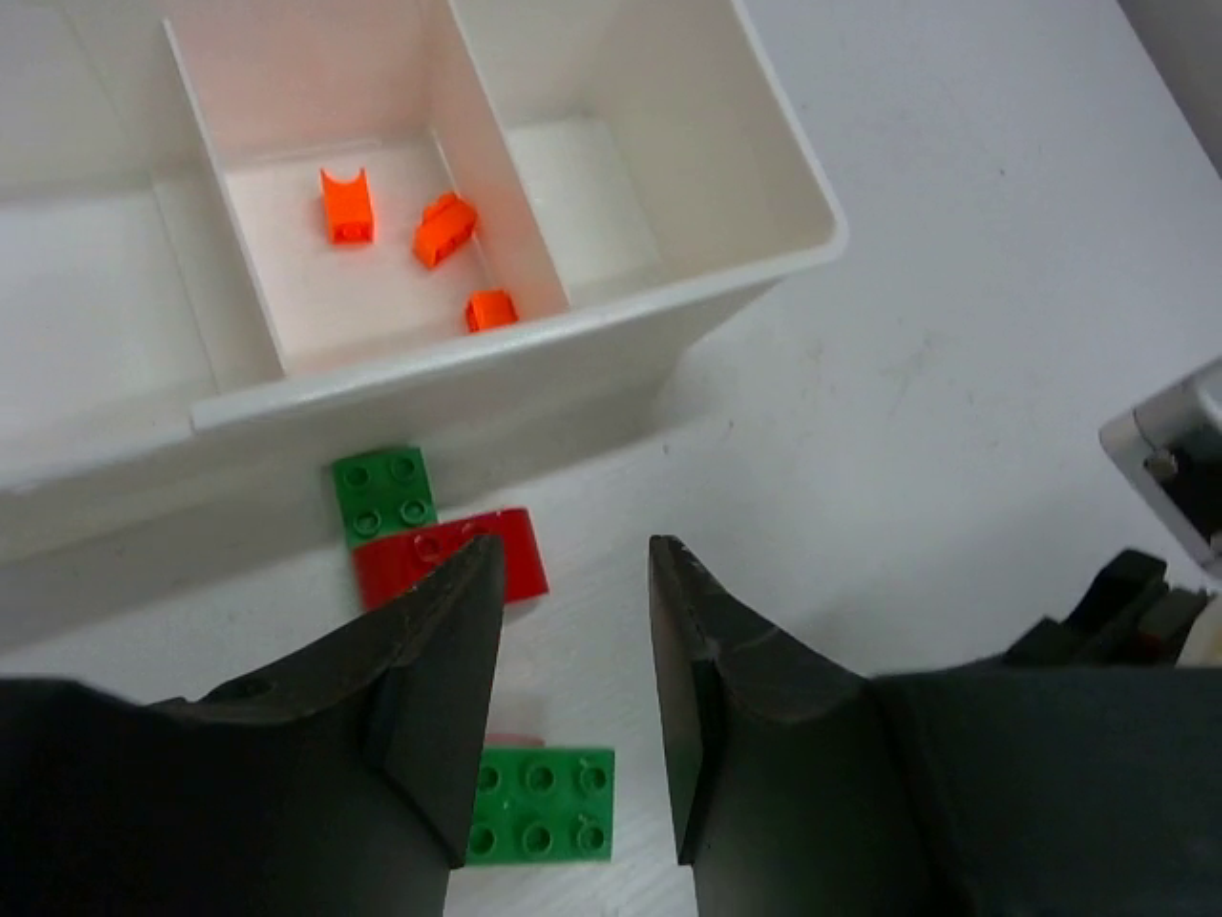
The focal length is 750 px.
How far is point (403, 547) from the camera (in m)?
0.239
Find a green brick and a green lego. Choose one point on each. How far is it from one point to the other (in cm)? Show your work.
Green brick: pixel (384, 491), depth ≈ 26.0 cm
Green lego: pixel (545, 801), depth ≈ 21.4 cm
Offset across the image ≈ 10.6 cm
Depth offset = 26.0 - 21.4 = 4.6 cm
Straight-line distance = √(offset across the image² + depth offset²) = √(10.6² + 4.6²) = 11.6 cm
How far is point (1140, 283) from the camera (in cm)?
42.8
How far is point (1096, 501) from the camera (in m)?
0.374
